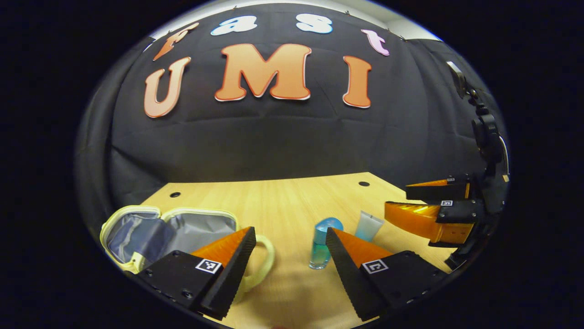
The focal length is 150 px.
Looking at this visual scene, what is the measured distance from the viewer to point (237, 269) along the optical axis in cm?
7.3

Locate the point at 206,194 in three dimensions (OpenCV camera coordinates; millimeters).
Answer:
(-348, 132, 508)

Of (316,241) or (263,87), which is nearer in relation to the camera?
(316,241)

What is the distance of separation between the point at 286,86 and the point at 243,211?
532mm

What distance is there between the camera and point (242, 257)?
0.291 feet

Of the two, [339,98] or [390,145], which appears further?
[390,145]

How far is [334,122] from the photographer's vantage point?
577mm

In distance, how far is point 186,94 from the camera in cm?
40.5

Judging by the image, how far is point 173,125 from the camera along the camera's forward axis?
0.447 m

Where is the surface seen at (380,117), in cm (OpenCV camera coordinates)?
(44.3, -27.6, 59.0)

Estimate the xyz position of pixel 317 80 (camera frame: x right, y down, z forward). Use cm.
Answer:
(10.4, -39.8, 48.7)

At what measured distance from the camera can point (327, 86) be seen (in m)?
0.503

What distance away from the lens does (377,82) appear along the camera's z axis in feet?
1.687

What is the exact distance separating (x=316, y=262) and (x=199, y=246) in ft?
0.887

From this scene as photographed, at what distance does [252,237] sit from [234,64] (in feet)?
2.071

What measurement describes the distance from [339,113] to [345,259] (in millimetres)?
609

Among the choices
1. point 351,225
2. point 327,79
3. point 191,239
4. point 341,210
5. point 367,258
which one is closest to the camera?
point 367,258

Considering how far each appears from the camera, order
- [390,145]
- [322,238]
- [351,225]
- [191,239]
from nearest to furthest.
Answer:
[322,238]
[191,239]
[351,225]
[390,145]

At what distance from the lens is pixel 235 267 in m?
0.070

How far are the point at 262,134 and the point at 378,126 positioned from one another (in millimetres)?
562

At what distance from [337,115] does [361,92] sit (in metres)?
0.191

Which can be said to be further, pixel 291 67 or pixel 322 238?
pixel 291 67

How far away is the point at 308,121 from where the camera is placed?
1.839 ft
